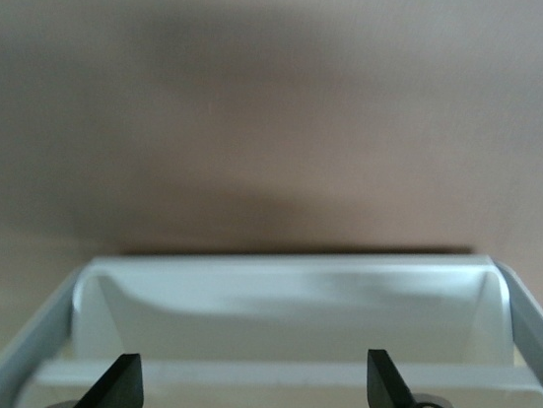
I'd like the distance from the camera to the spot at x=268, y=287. 240 mm
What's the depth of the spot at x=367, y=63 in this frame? 188 mm
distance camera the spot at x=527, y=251 234 mm
